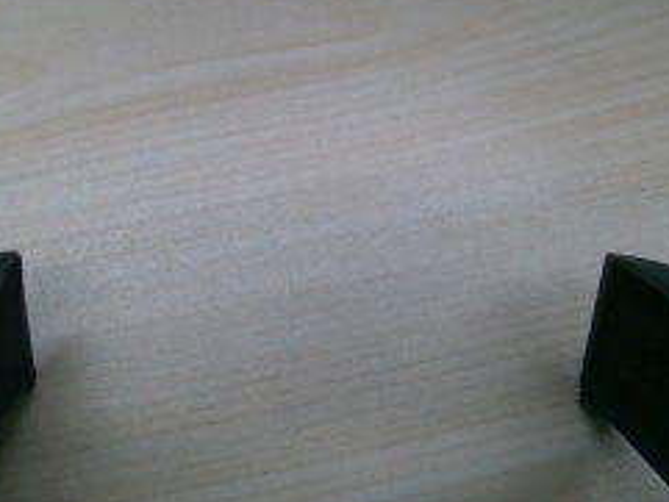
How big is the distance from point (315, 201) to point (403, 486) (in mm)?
51

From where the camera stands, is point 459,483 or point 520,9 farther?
point 520,9

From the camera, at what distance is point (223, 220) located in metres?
0.109

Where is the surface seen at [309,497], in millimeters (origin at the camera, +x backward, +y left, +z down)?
(-90, 4, 37)

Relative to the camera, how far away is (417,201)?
0.116 m

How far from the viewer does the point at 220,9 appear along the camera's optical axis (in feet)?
0.440

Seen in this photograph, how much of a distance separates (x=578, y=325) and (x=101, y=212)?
0.283 feet

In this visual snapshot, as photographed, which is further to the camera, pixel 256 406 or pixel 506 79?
pixel 506 79

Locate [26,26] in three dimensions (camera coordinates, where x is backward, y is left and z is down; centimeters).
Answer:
(-12.6, 6.9, -5.1)

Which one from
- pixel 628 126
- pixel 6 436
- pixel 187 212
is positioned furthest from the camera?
pixel 628 126

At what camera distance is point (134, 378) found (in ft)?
0.311

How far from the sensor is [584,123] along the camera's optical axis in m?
0.129

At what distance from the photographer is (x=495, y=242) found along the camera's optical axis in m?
0.114

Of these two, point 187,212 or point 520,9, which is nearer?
point 187,212

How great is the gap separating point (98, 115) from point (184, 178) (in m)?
0.024

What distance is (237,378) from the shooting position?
0.318ft

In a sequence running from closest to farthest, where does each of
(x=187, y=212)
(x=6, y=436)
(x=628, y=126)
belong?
1. (x=6, y=436)
2. (x=187, y=212)
3. (x=628, y=126)

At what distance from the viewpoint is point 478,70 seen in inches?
5.22

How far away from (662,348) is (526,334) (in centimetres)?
2.8

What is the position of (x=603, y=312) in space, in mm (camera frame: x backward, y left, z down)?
(-88, -36, 8)

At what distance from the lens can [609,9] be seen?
0.145 meters

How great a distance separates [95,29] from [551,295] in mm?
108

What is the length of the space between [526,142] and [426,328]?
0.150ft
